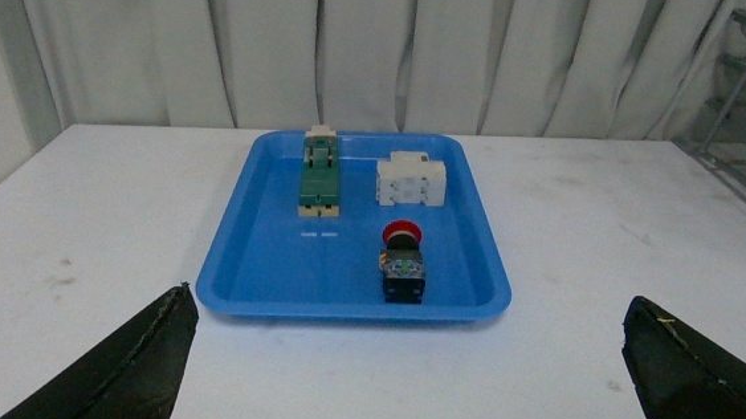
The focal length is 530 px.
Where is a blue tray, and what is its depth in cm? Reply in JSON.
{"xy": [278, 264], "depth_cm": 50.9}
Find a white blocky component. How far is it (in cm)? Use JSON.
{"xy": [411, 178], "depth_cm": 58.1}
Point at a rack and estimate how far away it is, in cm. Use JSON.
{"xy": [738, 149], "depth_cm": 66.8}
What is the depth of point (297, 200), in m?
0.601
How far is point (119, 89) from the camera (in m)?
0.714
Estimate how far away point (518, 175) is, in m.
0.660
